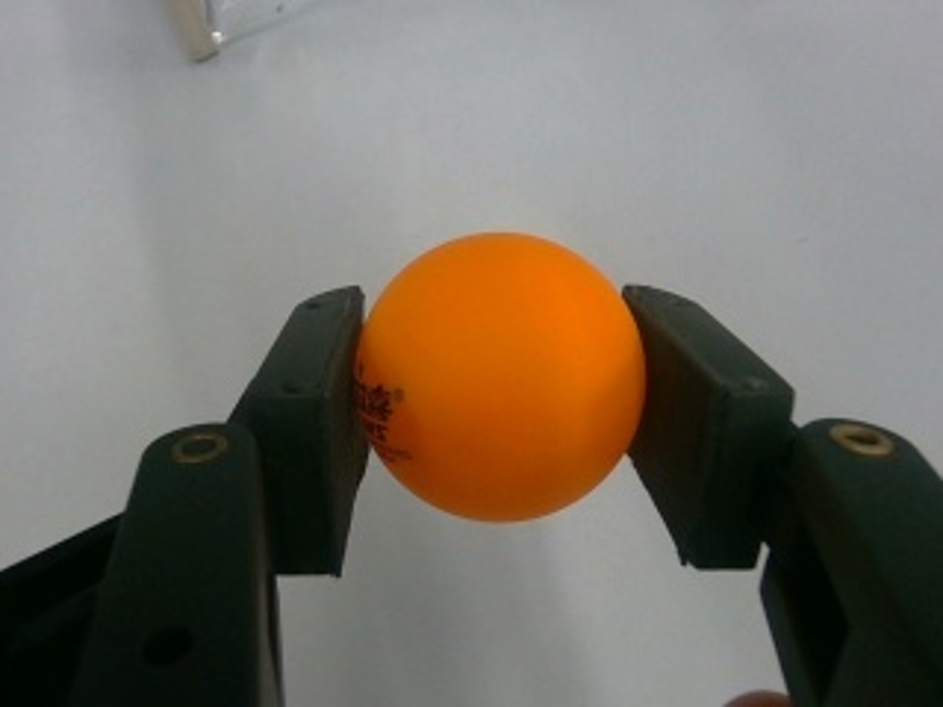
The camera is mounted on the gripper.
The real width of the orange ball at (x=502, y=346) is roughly 41 mm.
